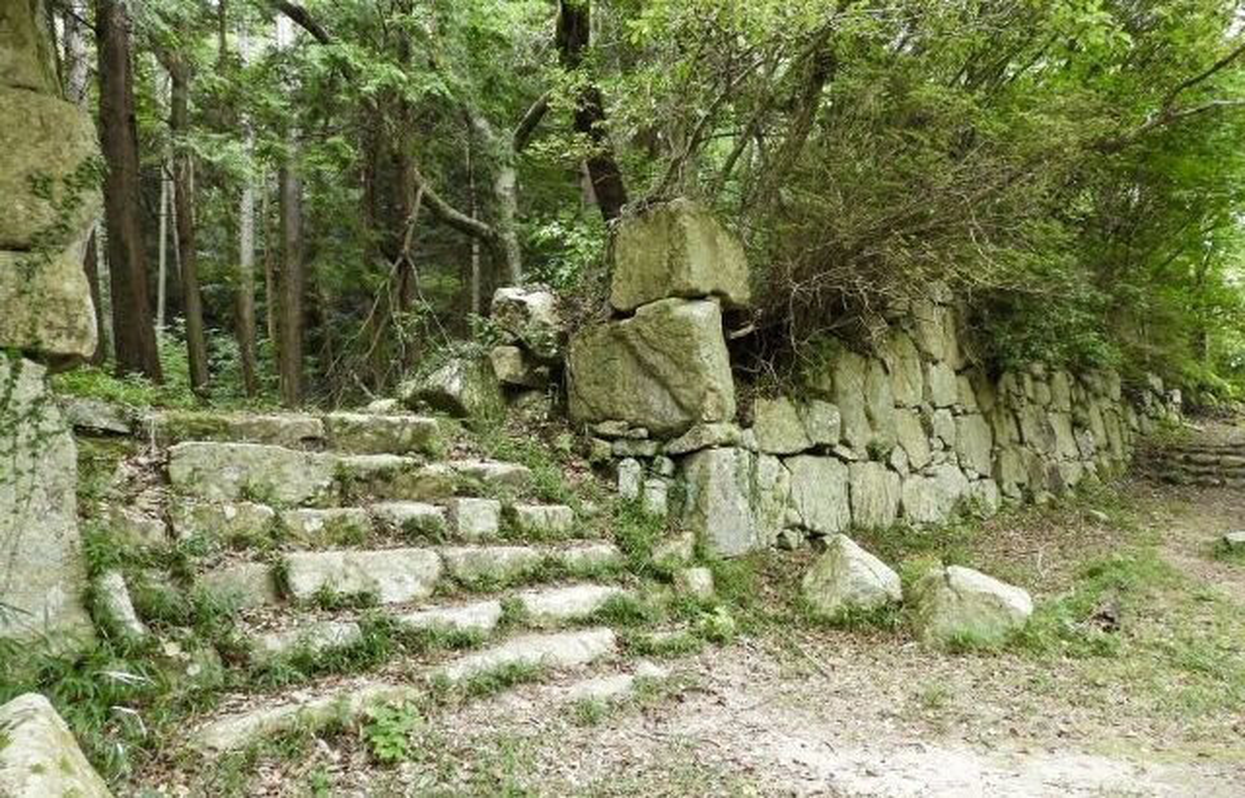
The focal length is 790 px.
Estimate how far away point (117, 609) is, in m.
3.312
